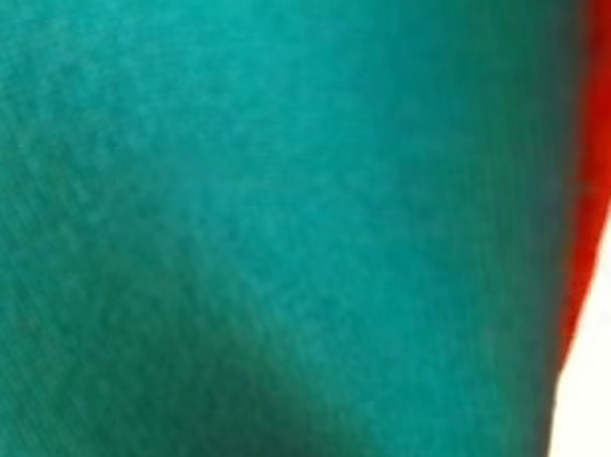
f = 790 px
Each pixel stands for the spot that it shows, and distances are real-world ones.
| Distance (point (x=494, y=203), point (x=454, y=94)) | 8 millimeters |
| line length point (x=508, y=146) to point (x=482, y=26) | 8 millimeters |
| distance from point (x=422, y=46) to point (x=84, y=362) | 31 millimeters |
